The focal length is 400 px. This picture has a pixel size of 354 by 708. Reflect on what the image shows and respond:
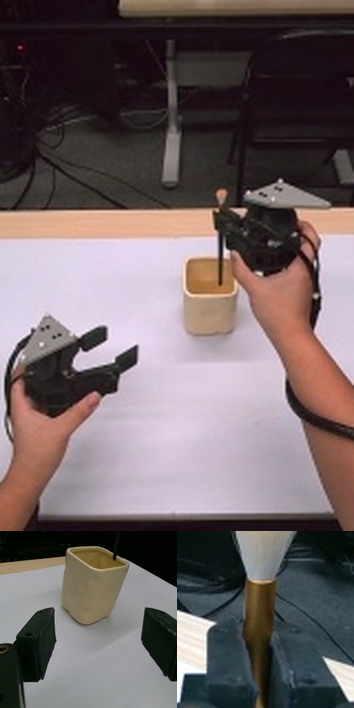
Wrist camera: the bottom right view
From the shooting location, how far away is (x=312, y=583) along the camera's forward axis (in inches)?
72.56

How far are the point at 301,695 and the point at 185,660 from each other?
0.413 meters

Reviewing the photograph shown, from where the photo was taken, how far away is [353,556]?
2.056 m

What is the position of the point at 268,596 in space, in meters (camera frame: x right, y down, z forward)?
(0.000, -0.005, 0.093)

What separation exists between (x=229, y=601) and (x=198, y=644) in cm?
123.5

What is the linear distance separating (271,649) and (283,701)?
1.7 cm

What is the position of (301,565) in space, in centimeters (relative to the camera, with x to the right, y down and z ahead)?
(16.7, -26.3, 198.0)

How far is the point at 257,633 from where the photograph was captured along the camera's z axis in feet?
0.317

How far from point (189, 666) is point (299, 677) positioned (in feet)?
1.228

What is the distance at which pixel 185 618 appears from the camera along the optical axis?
54.6 centimetres

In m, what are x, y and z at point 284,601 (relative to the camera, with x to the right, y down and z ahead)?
(0.076, -0.074, 1.723)

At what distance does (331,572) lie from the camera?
1.923 metres

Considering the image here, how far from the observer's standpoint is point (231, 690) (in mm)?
75

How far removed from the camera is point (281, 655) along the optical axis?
0.293 ft

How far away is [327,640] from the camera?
151.4cm

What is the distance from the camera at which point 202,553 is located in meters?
1.717
